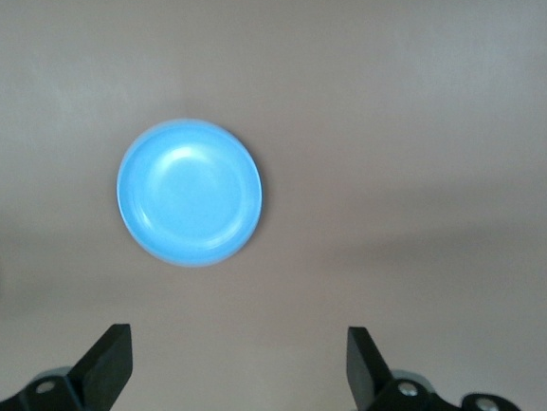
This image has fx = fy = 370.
greater camera distance (the spot at pixel [104, 86], the spot at pixel [164, 371]):
the spot at pixel [164, 371]
camera depth of the spot at pixel [154, 231]:
52.5 cm
camera range to the spot at pixel [355, 110]:
50.8 cm
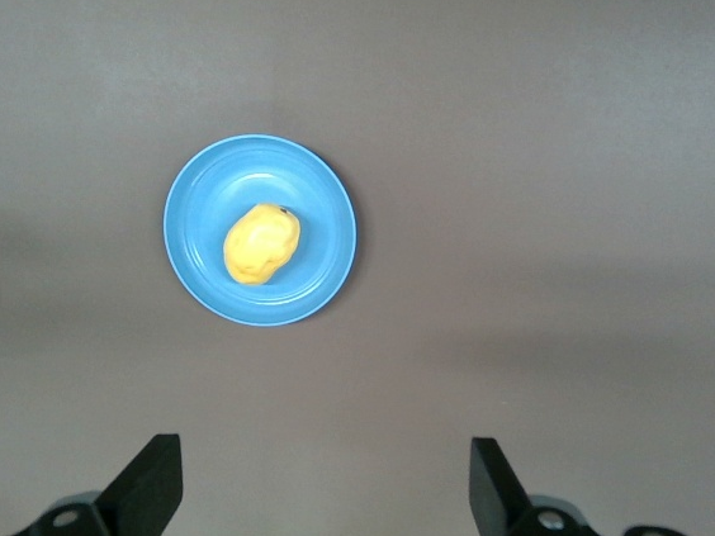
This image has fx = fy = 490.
greater camera distance (the spot at pixel [604, 36], the spot at pixel [403, 521]):
the spot at pixel [403, 521]
camera depth of the spot at pixel [263, 153]:
50.3 cm
camera range to the spot at pixel [607, 346]:
53.7 cm
